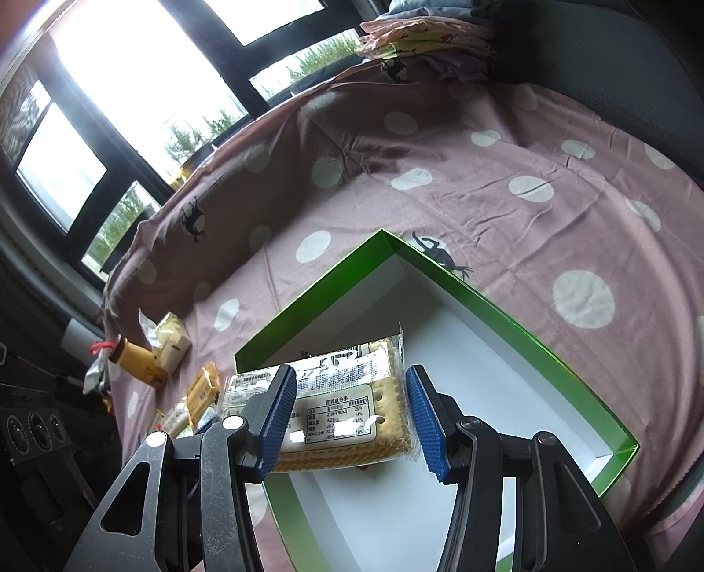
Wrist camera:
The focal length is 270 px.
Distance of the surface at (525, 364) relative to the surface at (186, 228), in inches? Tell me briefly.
It comes to 26.0 inches.

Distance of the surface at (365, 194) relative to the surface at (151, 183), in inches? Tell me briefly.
It comes to 42.6 inches.

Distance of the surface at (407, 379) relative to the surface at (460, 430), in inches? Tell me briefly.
It comes to 1.6 inches.

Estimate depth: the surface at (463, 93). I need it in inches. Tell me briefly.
Close to 17.1 inches.

